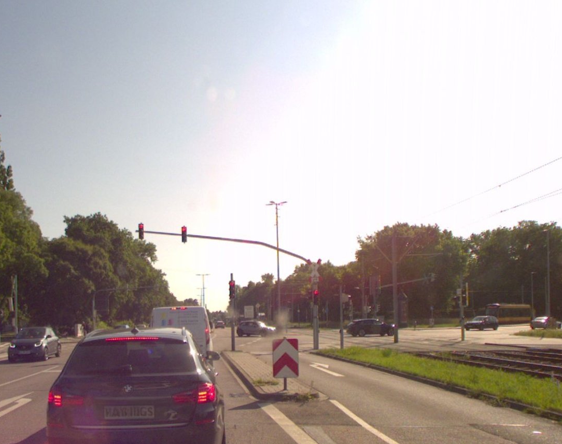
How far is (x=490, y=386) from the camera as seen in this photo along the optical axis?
11.1m

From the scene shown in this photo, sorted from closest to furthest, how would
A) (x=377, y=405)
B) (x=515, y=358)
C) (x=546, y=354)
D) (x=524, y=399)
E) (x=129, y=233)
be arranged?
(x=377, y=405) → (x=524, y=399) → (x=515, y=358) → (x=546, y=354) → (x=129, y=233)

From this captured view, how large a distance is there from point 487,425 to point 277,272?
4870 cm

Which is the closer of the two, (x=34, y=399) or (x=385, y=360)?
(x=34, y=399)

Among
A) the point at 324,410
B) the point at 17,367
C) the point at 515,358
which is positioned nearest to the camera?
the point at 324,410

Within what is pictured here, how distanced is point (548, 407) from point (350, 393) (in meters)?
3.21

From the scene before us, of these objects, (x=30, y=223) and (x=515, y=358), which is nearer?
(x=515, y=358)

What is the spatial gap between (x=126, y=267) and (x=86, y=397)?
6206 cm

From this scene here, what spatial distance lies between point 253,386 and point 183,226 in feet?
57.4

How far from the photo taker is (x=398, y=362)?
16.8 meters

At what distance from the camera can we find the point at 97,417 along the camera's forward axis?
13.8ft

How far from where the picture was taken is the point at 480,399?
34.0ft

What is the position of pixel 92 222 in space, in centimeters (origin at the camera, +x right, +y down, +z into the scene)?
(-2552, -24, 6482)

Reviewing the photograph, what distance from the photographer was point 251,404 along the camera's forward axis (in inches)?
337

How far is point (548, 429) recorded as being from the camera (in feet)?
24.9

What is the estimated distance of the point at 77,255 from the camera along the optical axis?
179 feet

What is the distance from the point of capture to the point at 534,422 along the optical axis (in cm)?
809

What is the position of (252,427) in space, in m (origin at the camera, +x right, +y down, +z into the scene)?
(-0.42, 2.81, 6.74)

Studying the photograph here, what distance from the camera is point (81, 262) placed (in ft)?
183

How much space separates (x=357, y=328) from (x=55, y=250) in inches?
1359

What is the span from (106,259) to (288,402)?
5335 cm

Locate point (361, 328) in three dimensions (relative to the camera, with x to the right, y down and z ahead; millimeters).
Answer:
(6942, 9814, 48067)

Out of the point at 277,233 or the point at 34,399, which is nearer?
the point at 34,399
